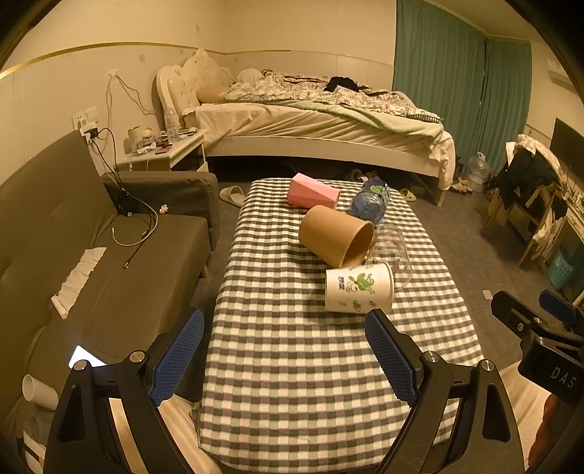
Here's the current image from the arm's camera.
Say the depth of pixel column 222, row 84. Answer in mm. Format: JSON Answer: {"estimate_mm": 1729}
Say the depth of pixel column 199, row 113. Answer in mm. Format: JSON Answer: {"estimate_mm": 1207}
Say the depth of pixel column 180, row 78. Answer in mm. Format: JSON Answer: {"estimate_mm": 1119}
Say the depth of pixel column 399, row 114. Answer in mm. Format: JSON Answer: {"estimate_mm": 1153}
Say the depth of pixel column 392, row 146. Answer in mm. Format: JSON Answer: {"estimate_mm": 1257}
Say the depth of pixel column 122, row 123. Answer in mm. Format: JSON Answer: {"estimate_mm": 841}
